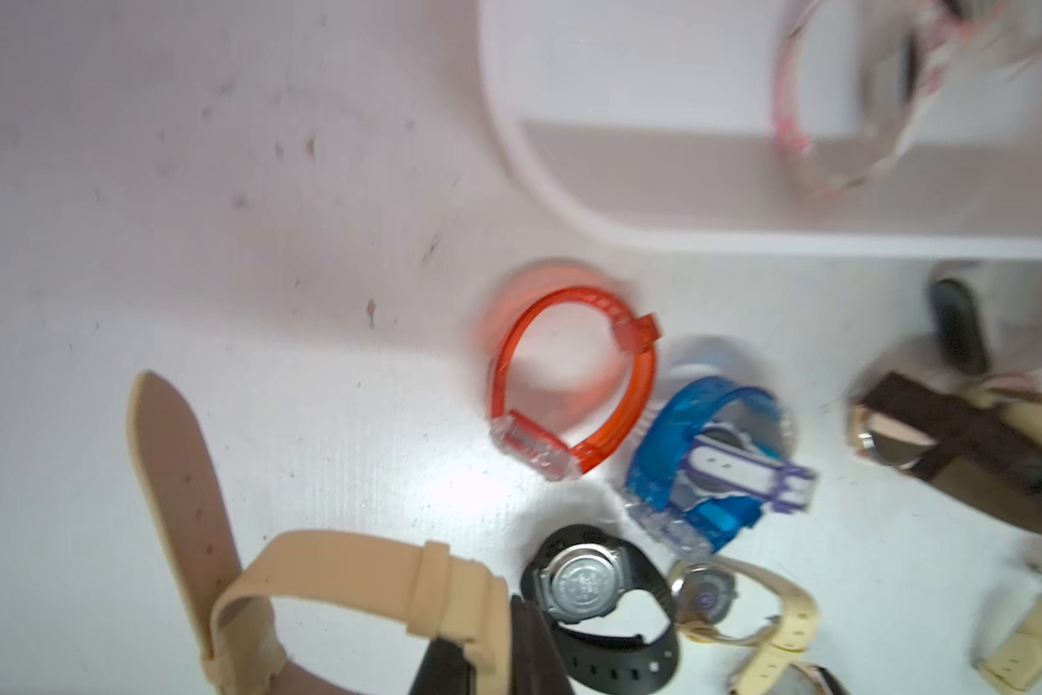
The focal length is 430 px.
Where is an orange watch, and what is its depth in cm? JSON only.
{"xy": [516, 434], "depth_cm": 16.5}
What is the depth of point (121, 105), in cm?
16.1
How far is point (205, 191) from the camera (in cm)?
16.9
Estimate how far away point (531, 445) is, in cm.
16.5
